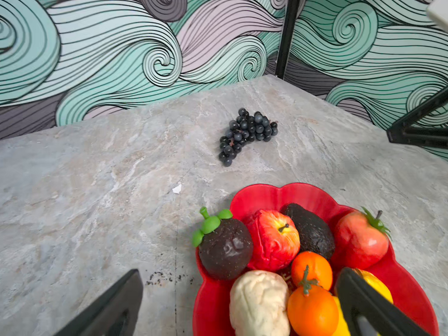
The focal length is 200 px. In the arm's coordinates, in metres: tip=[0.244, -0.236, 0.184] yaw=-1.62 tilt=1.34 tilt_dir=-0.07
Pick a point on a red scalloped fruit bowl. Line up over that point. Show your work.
Red scalloped fruit bowl: pixel (256, 197)
Spot straight below the gripper: below the picture
Error right in the picture: about 0.041 m
Error up in the picture: about 0.162 m
Picture right, in the arm's axes = (cos(yaw), sin(yaw)) = (cos(-1.62), sin(-1.62)) = (-0.049, -0.999)
Picture up, in the arm's axes = (-sin(yaw), cos(yaw)) = (0.999, -0.049)
Move = error right * picture right + error up * picture up = 0.041 * (-0.049, -0.999) + 0.162 * (0.999, -0.049) = (0.160, -0.049) m
New position = tip + move = (0.244, -0.236) + (0.160, -0.049) = (0.404, -0.285) m
Length of the move = sqrt(0.160^2 + (-0.049)^2) = 0.167 m
Lined up before moving (within 0.02 m)? 0.167 >= 0.02, so no
